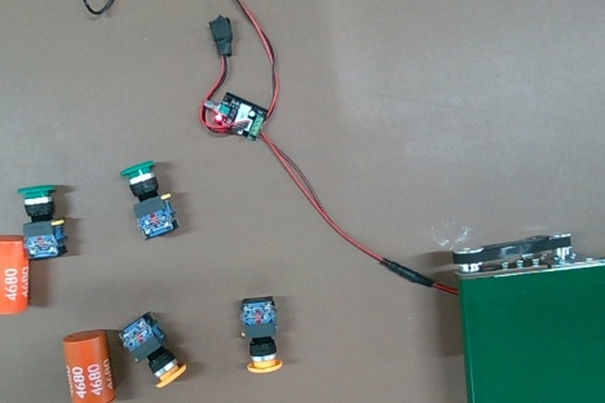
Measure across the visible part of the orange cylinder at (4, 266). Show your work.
Actual size ≈ 8.3 cm
Edges: (4, 235), (4, 313)
Size in the image = 313 − 235 = 78 px
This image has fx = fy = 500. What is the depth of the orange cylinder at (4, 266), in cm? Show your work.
Depth = focal length × actual size ÷ size in the image = 500 × 8.3 ÷ 78 = 53.2 cm
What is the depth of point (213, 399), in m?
0.577
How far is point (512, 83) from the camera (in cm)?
51.3
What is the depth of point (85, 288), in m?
0.572
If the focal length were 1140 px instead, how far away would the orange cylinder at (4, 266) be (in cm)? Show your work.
Depth = focal length × actual size ÷ size in the image = 1140 × 8.3 ÷ 78 = 121.3 cm
